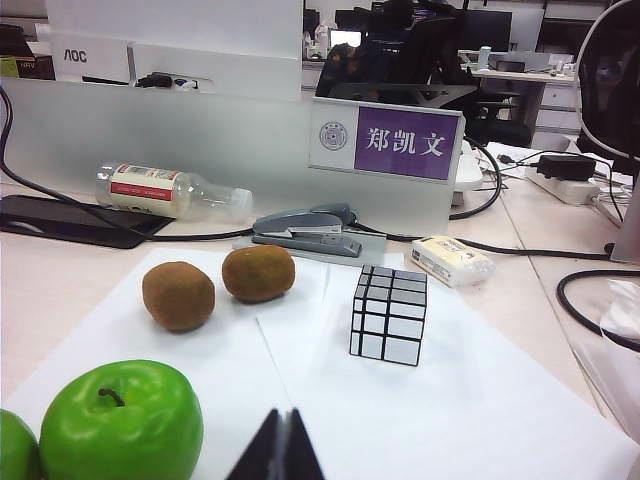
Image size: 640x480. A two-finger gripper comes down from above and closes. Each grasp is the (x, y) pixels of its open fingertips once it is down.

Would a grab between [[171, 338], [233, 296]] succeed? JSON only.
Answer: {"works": false, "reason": "slips"}

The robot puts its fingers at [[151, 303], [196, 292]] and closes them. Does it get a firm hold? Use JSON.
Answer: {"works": false, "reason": "too_narrow"}

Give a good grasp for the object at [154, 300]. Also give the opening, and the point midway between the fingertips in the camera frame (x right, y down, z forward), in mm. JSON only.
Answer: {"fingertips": [[134, 300], [221, 308]], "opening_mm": 78, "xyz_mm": [-131, 59, 403]}

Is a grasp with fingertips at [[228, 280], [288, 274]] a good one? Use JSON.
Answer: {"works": false, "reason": "too_narrow"}

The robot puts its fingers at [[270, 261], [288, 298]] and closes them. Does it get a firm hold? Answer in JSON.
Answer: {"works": true}

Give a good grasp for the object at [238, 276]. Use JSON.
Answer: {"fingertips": [[217, 287], [300, 275]]}

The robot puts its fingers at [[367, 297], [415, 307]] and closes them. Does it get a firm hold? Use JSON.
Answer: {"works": false, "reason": "too_narrow"}

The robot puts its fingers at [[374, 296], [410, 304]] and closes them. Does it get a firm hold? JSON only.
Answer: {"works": false, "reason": "too_narrow"}

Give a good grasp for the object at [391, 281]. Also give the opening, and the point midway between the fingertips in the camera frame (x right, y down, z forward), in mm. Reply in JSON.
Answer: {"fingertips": [[343, 307], [435, 322]], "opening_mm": 79, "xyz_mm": [54, 66, 392]}

